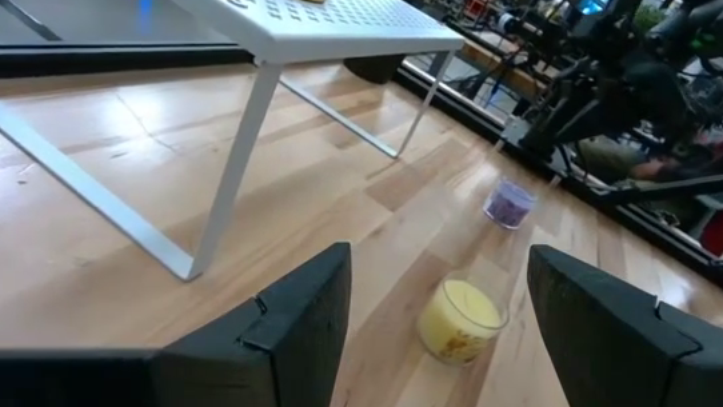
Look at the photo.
Does `assert z(the yellow jar candle at (460, 322)) >= z(the cup at (508, 204))` pass, with z the distance along the camera's optical axis?
[A] yes [B] no
B
A scanner reads this picture one horizontal line at a time, beginning with the top line. Which of the yellow jar candle at (460, 322) or the cup at (508, 204) does it reach first?
[A] the cup [B] the yellow jar candle
A
To make the yellow jar candle at (460, 322) as far from the camera as the cup at (508, 204), which way would the yellow jar candle at (460, 322) need to move, away from the camera or toward the camera?
[A] away from the camera [B] toward the camera
A
